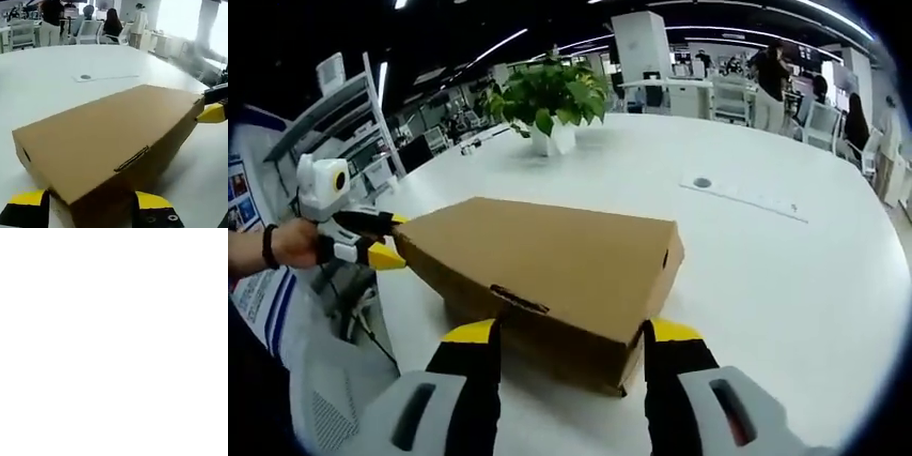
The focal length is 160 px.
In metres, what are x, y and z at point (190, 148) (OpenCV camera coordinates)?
(0.194, 0.082, 0.355)

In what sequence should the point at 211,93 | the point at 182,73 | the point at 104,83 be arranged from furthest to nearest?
the point at 182,73 > the point at 104,83 > the point at 211,93

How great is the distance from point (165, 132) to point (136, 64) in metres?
0.729

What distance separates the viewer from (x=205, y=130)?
1.418 ft

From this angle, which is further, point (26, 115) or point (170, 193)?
point (26, 115)

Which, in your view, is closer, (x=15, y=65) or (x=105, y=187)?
(x=105, y=187)

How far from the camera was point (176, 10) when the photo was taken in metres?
3.762

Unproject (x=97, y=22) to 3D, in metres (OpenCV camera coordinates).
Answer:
(-0.217, -1.521, 2.291)

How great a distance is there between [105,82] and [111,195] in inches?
19.44

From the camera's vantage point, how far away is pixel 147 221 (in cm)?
7.1

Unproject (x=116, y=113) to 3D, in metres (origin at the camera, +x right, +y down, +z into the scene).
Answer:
(0.003, 0.000, 0.191)

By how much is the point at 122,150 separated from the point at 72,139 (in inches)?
1.88

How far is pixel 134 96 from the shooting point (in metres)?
0.248

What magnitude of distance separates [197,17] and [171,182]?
4797 mm

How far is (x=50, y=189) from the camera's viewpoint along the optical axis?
3.82 inches

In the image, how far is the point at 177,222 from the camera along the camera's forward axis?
0.068 meters

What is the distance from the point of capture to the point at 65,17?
8.666 ft

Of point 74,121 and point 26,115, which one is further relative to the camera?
point 26,115

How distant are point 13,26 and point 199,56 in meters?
3.288

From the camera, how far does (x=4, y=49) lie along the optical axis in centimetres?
235.1

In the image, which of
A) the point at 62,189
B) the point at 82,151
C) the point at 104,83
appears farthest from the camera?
the point at 104,83

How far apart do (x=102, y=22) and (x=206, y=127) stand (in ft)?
8.263

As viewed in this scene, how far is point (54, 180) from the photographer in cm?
9.5
